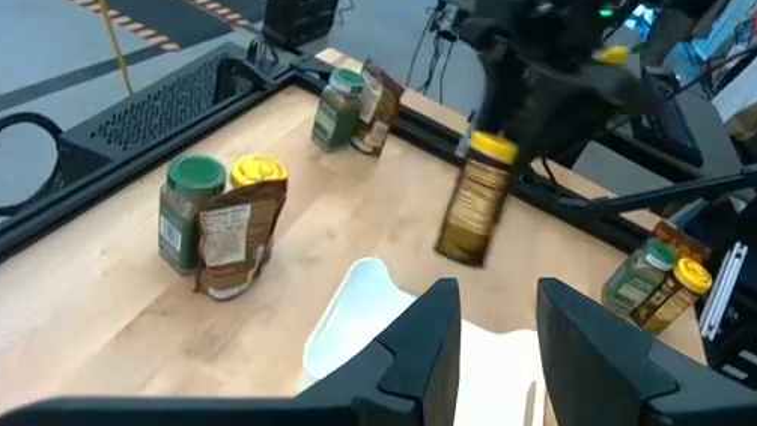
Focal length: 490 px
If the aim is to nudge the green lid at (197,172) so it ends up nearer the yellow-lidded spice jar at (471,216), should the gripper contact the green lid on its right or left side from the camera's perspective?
left
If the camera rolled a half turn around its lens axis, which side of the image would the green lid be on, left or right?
right
